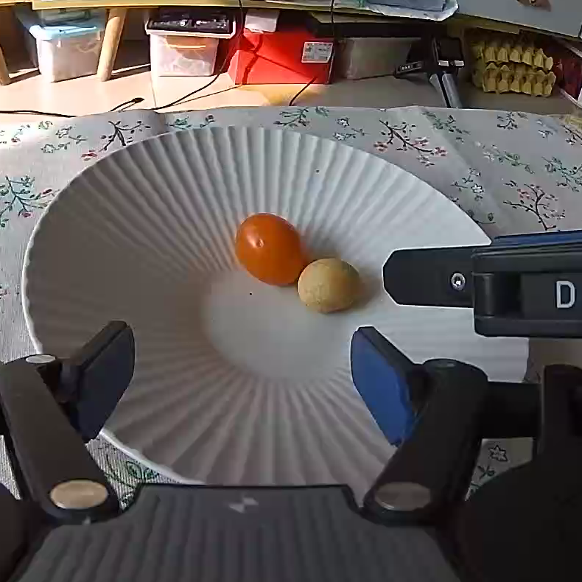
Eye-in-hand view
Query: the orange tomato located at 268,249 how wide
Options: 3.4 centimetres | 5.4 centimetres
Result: 3.4 centimetres
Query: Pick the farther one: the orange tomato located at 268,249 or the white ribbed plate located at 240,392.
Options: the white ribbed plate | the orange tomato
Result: the orange tomato
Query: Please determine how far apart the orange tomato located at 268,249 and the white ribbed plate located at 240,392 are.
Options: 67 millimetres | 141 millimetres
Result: 67 millimetres
